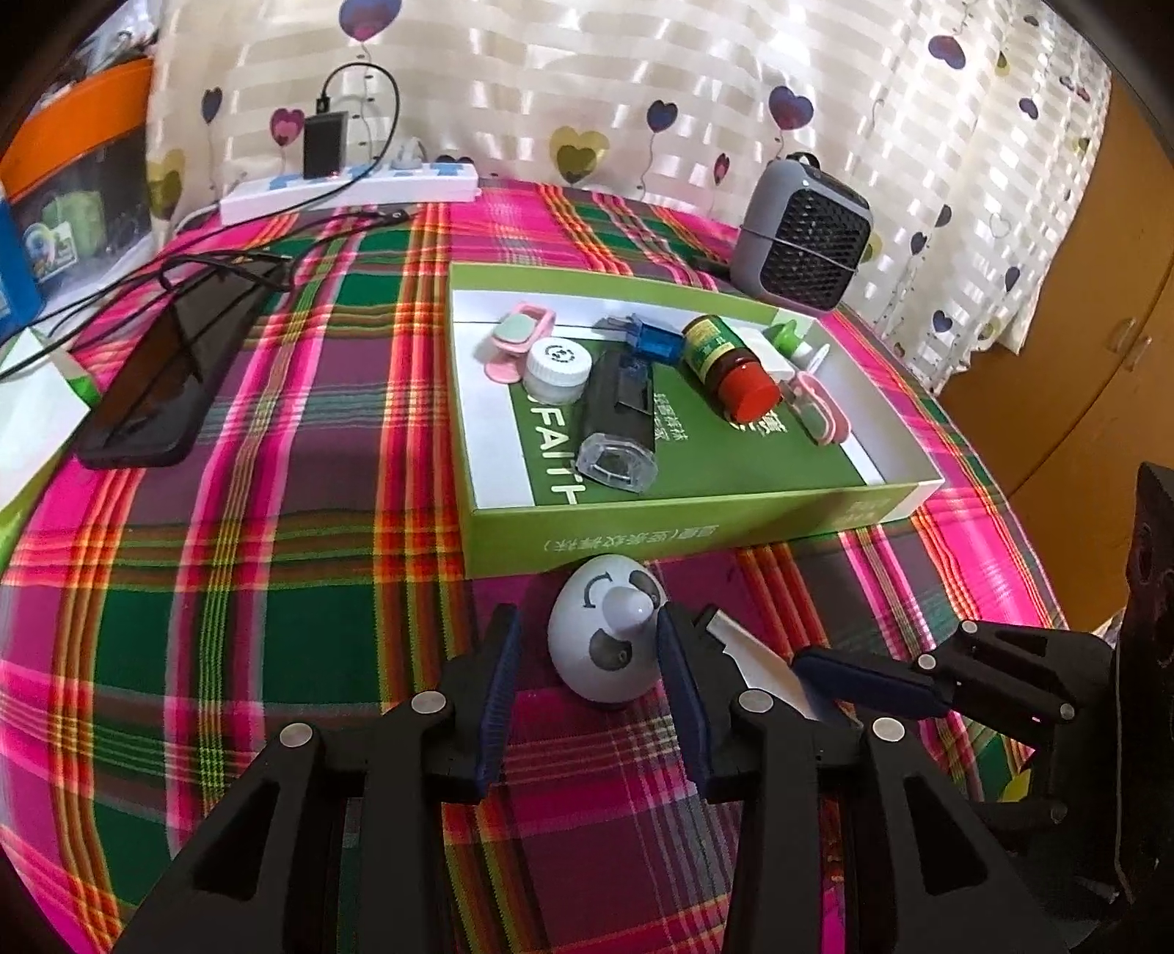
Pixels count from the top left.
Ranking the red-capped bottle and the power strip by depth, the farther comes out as the power strip.
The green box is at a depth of 13.5 centimetres.
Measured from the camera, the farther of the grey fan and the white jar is the grey fan.
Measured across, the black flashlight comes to 2.7 centimetres.
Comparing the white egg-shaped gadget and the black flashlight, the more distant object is the black flashlight.
